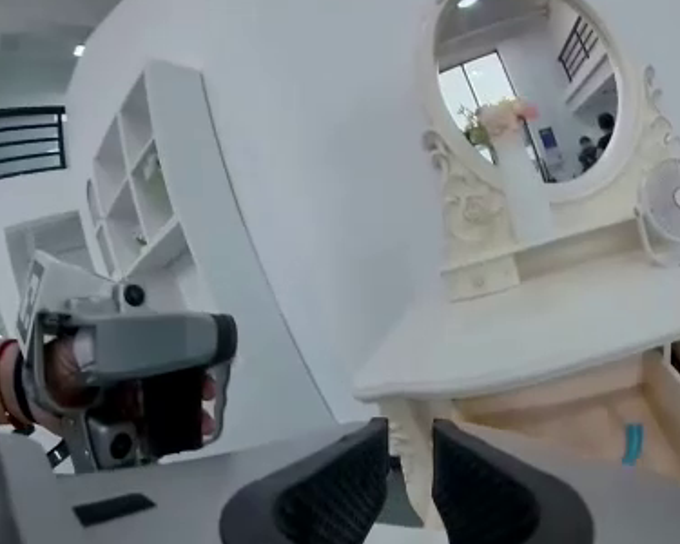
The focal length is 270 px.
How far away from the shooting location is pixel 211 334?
13.8 cm

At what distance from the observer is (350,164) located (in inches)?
31.42

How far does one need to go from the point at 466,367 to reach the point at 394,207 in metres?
0.538

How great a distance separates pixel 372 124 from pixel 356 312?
59.0 centimetres

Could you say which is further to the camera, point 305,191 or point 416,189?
point 305,191

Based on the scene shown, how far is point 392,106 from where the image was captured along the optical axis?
0.694m

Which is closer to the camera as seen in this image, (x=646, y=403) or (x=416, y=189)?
(x=646, y=403)

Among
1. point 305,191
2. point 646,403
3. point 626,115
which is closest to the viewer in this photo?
point 646,403

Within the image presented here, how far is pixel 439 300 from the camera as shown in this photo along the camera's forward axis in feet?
2.164

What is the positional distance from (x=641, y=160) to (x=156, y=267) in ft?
6.226

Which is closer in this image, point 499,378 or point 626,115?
point 499,378

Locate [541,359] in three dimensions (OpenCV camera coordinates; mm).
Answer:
(239, 108, 262)

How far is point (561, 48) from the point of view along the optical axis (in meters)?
0.434

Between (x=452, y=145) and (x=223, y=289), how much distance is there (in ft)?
2.676

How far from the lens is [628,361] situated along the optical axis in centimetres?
25.0

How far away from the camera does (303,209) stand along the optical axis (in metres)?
0.917

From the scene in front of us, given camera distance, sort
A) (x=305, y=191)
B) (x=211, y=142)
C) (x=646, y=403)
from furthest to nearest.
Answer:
1. (x=211, y=142)
2. (x=305, y=191)
3. (x=646, y=403)

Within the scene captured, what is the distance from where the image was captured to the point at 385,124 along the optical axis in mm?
718

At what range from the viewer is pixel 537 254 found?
0.507 m

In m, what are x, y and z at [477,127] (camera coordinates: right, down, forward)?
(0.288, -0.326, 0.515)

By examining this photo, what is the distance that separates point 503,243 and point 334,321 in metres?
0.616

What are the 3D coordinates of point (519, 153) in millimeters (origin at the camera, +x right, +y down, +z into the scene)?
(364, -260, 471)

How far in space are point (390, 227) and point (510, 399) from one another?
0.559m
